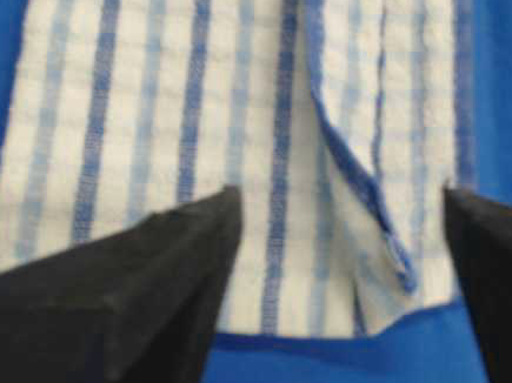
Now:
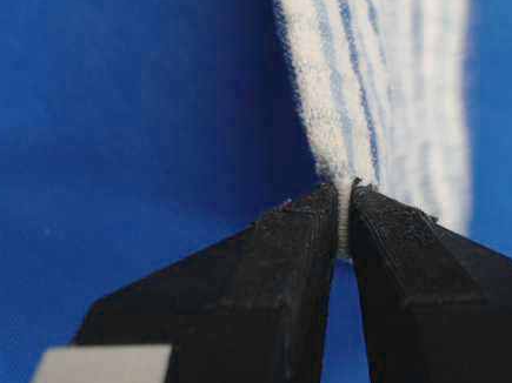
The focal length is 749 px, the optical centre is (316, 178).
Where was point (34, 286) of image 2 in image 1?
out of view
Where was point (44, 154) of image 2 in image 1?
out of view
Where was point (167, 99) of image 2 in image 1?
out of view
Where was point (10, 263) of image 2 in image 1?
out of view
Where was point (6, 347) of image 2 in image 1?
out of view
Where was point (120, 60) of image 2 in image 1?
out of view
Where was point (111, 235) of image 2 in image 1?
out of view
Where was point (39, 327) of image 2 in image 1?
out of view
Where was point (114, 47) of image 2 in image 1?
out of view
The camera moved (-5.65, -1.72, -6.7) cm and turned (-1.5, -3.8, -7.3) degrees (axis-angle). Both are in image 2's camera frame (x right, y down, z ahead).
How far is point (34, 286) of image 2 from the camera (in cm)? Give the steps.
In image 1: out of view, so can't triangulate
Estimated depth: about 27.8 cm
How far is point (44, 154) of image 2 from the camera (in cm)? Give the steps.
In image 1: out of view, so can't triangulate
Estimated depth: about 28.6 cm
